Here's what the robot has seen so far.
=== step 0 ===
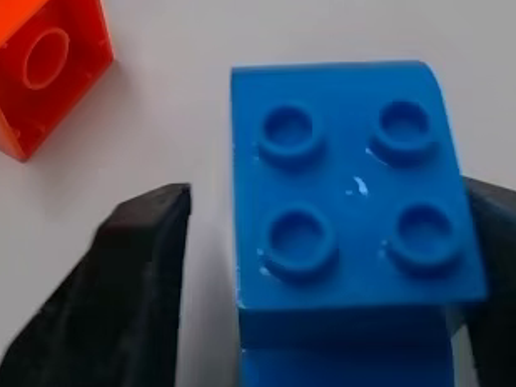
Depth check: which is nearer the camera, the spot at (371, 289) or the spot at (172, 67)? the spot at (371, 289)
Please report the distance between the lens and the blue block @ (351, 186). 0.086 m
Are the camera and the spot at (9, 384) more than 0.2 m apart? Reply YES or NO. NO
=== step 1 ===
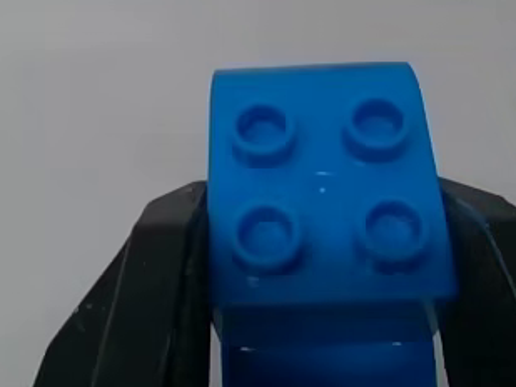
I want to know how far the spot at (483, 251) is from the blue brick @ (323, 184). 0.022 m
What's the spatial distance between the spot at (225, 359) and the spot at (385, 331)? 0.022 m
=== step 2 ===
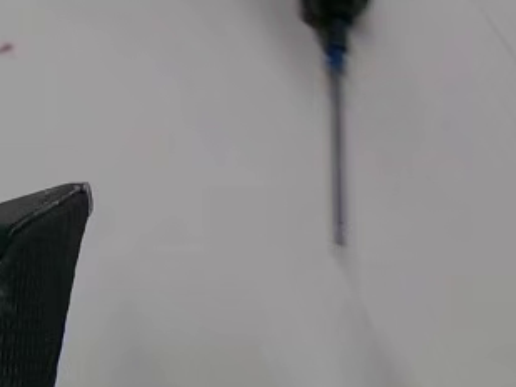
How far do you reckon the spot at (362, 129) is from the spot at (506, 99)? 0.080 m
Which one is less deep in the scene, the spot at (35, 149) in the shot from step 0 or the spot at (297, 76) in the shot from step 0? the spot at (297, 76) in the shot from step 0
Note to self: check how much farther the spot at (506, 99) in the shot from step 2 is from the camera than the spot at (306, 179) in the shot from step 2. 0.048 m
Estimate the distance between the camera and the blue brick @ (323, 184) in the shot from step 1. 0.086 m
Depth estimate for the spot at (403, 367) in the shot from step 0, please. 0.093 m
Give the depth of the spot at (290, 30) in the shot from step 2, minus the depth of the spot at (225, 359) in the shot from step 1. 0.196 m
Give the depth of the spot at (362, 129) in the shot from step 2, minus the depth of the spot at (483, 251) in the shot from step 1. 0.200 m
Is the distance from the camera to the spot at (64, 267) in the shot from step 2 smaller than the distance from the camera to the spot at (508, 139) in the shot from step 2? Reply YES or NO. YES
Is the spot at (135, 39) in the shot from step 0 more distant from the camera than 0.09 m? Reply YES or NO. YES
